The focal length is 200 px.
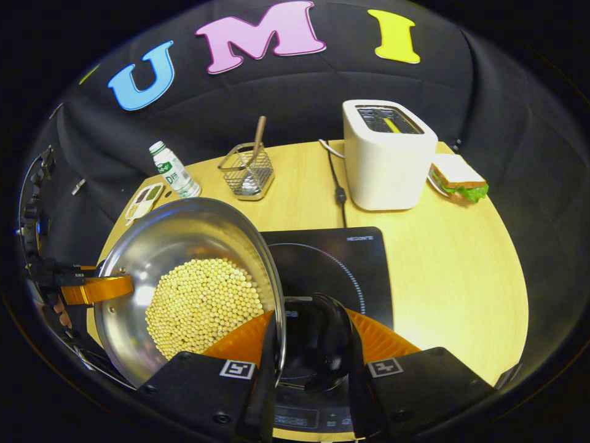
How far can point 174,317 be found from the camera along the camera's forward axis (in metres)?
0.175

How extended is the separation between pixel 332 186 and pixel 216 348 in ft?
1.312

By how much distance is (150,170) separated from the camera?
27.55 inches

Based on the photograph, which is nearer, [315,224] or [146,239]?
[146,239]

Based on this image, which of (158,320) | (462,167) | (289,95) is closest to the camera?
(158,320)

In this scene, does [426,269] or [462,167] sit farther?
[462,167]

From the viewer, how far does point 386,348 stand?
72 mm

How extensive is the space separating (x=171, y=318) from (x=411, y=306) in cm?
31.3

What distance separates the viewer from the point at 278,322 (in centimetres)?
10.6

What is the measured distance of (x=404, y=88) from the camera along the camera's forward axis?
0.450 meters

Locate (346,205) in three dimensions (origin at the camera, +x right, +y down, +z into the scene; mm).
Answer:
(100, -36, 371)

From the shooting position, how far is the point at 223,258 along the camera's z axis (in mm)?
211

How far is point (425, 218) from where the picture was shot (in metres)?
0.301

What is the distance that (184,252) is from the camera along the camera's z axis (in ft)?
0.721

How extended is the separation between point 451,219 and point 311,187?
1.002 ft

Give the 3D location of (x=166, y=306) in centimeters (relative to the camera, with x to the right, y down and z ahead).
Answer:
(-16.2, 11.7, 18.6)

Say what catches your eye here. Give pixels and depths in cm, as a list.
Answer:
- toaster (384,154): 22.6 cm
- steel pot (184,271): 21.6 cm
- induction cooktop (338,264): 24.5 cm

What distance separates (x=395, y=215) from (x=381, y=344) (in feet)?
0.972
